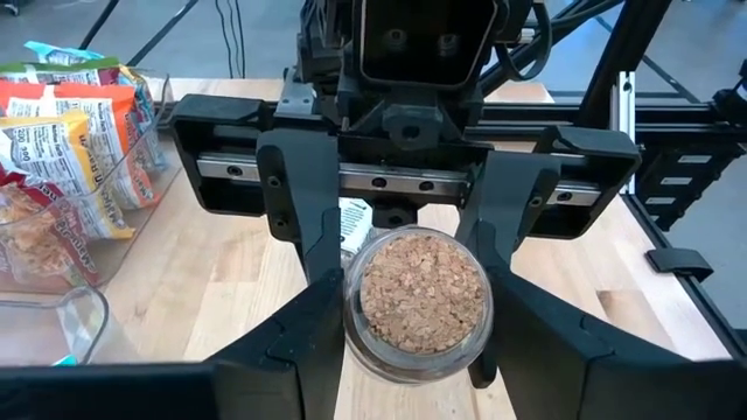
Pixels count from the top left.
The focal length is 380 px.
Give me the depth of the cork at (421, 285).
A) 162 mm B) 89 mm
B)
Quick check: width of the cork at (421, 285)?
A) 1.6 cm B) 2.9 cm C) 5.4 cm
B)
